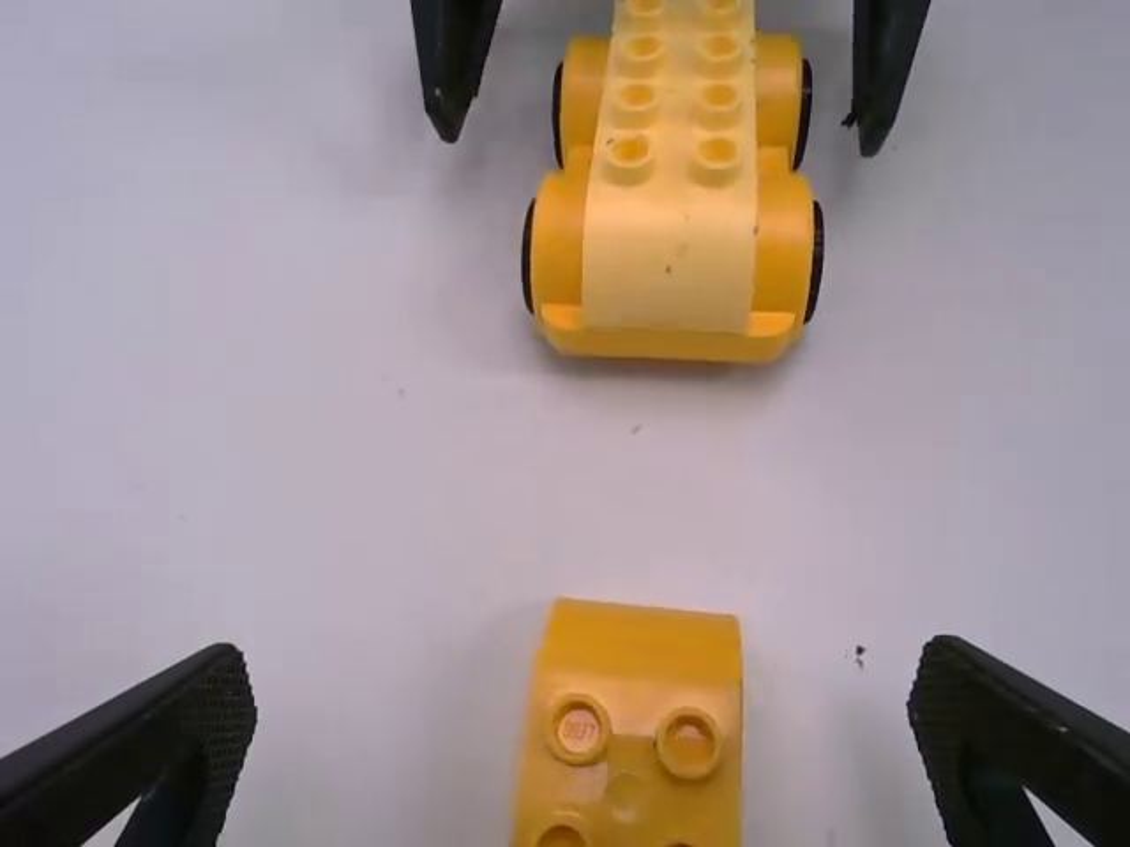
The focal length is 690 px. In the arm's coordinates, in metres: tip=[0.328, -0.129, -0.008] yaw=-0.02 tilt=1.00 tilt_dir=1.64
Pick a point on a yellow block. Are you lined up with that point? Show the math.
Yellow block: pixel (632, 719)
Spot straight below the gripper: (590, 689)
Offset right in the picture ≈ 0.006 m
Offset up in the picture ≈ -0.004 m
Picture right, in the arm's axes = (cos(yaw), sin(yaw)) = (cos(-0.02), sin(-0.02)) = (1.000, -0.020)
Picture up, in the arm's axes = (-sin(yaw), cos(yaw)) = (0.020, 1.000)
Move = offset right · picture right + offset up · picture up = 0.006 · (1.000, -0.020) + (-0.004) · (0.020, 1.000) = (0.006, -0.004) m
Goal = tip + move = (0.328, -0.129) + (0.006, -0.004) = (0.334, -0.133) m
Length of the move = √(0.006² + (-0.004)²) = 0.007 m
Lined up (within 0.02 m)? 0.007 < 0.02, so yes
